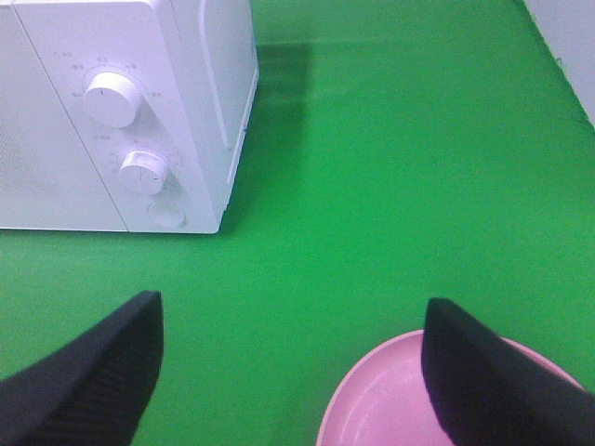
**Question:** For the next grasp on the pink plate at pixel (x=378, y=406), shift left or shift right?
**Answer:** Right

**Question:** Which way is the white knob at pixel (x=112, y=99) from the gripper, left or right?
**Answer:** Left

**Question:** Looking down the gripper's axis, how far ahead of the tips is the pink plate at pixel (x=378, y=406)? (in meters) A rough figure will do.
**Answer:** About 0.17 meters

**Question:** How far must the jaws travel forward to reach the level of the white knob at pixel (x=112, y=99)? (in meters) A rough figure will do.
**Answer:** About 0.24 meters

